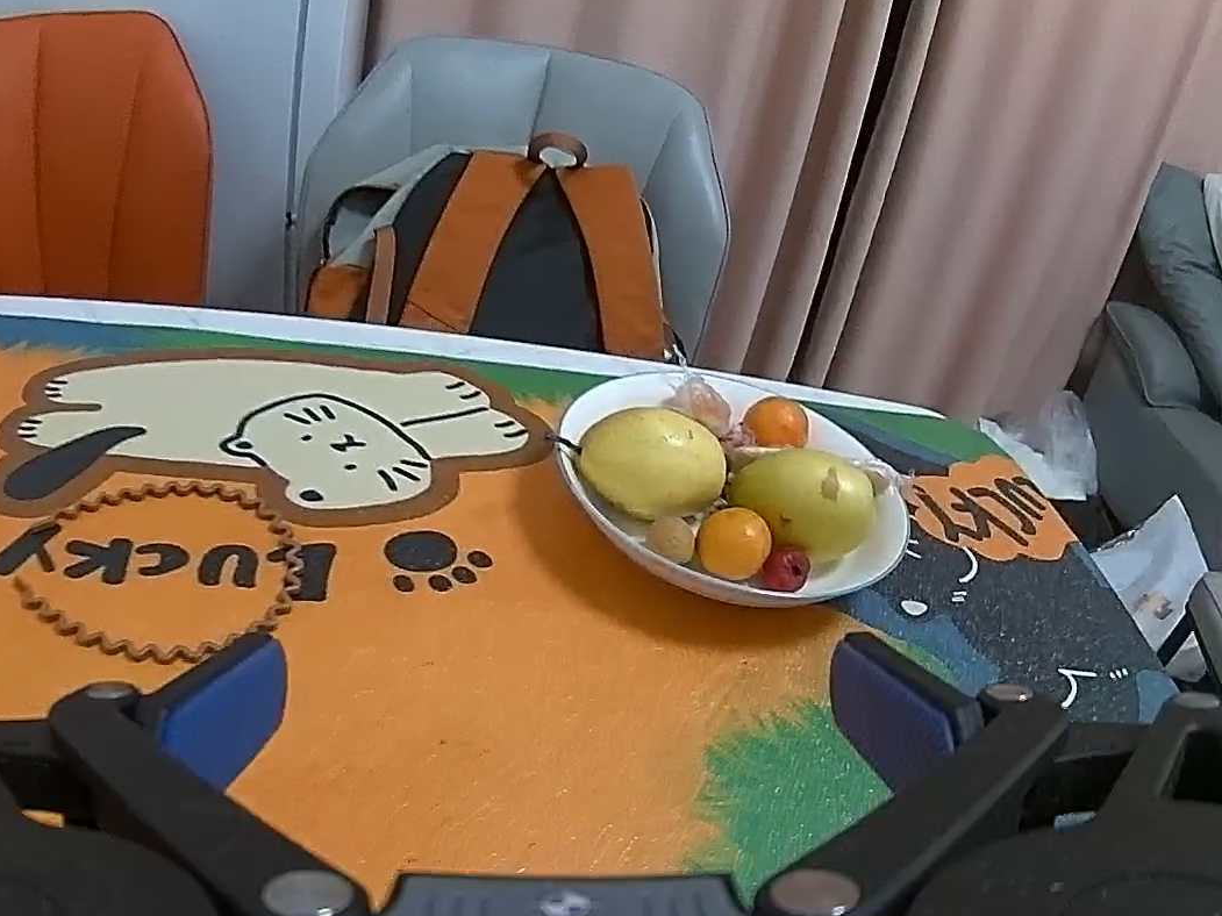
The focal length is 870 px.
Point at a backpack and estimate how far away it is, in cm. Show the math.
Pixel: (528, 245)
Edges: (332, 211), (656, 253)
Size in the image = √((656 − 332)² + (253 − 211)²) = 327 px
Physical size ≈ 34.3 cm
Depth = focal length × physical size ÷ size in the image = 870 × 34.3 ÷ 327 = 91.3 cm
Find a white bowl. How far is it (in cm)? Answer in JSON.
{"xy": [877, 555], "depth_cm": 44.4}
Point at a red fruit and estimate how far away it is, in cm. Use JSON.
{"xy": [787, 565], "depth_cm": 43.4}
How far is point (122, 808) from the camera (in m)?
0.07
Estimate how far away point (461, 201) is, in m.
0.85
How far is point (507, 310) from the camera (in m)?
0.82
